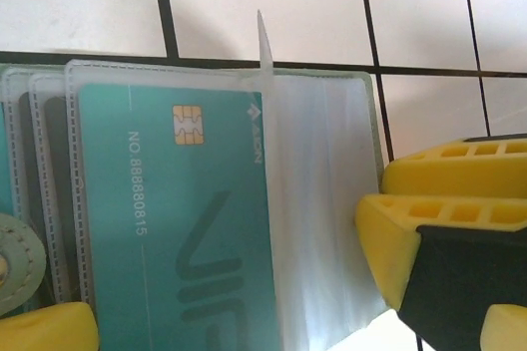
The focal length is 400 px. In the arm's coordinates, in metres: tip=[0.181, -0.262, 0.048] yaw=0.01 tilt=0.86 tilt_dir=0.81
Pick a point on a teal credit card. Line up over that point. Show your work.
Teal credit card: pixel (176, 169)
Where the gripper would land: (226, 303)
Error right in the image ≈ -0.018 m
Error up in the image ≈ 0.038 m
Image right, in the arm's axes = (cos(yaw), sin(yaw)) = (cos(0.01), sin(0.01)) = (1.000, 0.010)
Image up, in the arm's axes = (-sin(yaw), cos(yaw)) = (-0.010, 1.000)
Move = error right * image right + error up * image up = -0.018 * (1.000, 0.010) + 0.038 * (-0.010, 1.000) = (-0.018, 0.038) m
Goal = tip + move = (0.181, -0.262) + (-0.018, 0.038) = (0.163, -0.224) m
Distance to move = sqrt((-0.018)^2 + 0.038^2) = 0.042 m
Lined up before moving (within 0.02 m)? 0.042 >= 0.02, so no
